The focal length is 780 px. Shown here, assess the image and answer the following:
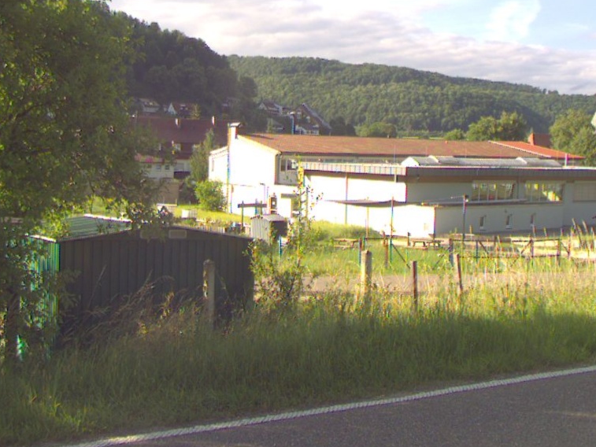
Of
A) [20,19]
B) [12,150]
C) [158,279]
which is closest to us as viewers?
[20,19]

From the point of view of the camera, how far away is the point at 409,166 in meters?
58.3

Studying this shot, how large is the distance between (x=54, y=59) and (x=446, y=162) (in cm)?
5575

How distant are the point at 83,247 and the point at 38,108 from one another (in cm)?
184

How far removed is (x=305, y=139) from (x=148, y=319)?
233 ft

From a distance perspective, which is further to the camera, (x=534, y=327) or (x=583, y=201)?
(x=583, y=201)

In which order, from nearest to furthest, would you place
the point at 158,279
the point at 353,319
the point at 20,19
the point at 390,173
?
the point at 20,19 < the point at 353,319 < the point at 158,279 < the point at 390,173

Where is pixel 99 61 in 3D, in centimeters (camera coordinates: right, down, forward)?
(-172, -134, 650)

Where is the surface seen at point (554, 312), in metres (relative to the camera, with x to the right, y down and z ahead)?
(2.60, 0.88, 8.46)

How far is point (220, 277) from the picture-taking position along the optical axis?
9367mm

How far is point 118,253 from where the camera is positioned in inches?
337

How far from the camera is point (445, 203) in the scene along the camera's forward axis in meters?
58.1

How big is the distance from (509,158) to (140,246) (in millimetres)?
68528

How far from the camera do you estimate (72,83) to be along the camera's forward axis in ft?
20.4

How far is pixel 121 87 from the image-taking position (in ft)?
25.3

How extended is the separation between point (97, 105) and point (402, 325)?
10.9ft

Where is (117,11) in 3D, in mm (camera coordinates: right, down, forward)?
(-1684, -1907, 7021)

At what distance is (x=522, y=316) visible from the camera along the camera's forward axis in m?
8.19

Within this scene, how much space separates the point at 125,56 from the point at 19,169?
1649 millimetres

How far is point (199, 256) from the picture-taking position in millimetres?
8379

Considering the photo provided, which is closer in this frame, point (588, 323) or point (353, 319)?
point (353, 319)

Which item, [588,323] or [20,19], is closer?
[20,19]

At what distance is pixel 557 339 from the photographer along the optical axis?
7712 millimetres
